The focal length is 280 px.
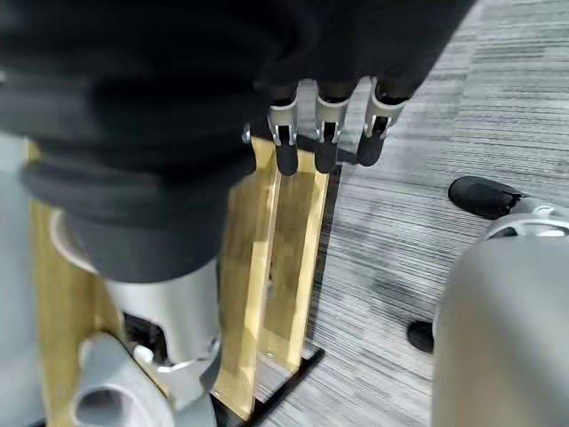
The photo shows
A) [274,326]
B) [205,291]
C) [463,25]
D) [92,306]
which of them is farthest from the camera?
[274,326]

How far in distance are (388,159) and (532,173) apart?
0.240 meters

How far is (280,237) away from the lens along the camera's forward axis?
648 mm

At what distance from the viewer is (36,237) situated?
35.3 cm

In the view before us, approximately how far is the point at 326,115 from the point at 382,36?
83 millimetres

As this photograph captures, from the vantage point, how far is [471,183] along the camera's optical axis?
20.38 inches

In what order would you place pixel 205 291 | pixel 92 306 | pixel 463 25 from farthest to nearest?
pixel 463 25 > pixel 92 306 > pixel 205 291

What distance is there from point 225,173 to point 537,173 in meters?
0.631

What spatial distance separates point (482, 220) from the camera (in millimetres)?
526

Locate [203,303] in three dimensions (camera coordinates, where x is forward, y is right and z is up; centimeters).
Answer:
(7.2, -1.7, -2.0)

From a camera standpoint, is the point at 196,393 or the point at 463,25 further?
the point at 463,25

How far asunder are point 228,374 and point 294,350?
0.200m

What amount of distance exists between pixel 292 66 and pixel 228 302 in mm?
496

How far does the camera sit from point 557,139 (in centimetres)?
45.6

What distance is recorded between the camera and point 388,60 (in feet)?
0.235

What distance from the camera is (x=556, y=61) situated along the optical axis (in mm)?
445

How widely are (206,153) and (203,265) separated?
0.027 meters

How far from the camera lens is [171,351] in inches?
2.91

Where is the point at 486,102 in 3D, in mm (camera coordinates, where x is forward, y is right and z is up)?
(505, 392, 225)

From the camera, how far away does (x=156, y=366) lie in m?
0.076

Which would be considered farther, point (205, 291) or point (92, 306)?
point (92, 306)

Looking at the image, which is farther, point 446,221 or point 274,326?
point 274,326

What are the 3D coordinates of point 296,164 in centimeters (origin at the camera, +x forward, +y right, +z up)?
(18.8, 1.7, 4.2)
